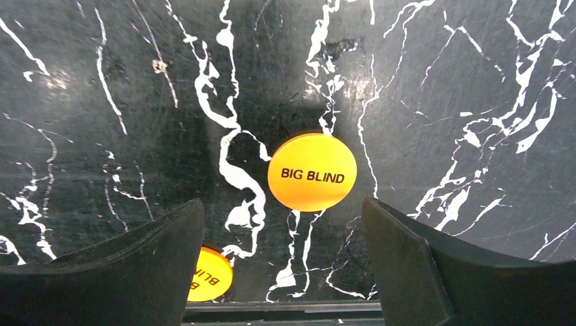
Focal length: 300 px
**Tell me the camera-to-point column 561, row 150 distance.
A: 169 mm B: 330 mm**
A

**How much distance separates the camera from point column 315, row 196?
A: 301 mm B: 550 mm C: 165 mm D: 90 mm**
C

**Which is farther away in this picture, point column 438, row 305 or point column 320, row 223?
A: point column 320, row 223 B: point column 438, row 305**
A

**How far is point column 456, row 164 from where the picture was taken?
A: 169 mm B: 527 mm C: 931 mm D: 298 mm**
A

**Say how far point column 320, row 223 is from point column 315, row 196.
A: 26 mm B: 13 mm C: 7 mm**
A

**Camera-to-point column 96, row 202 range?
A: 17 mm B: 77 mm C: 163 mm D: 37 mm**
C

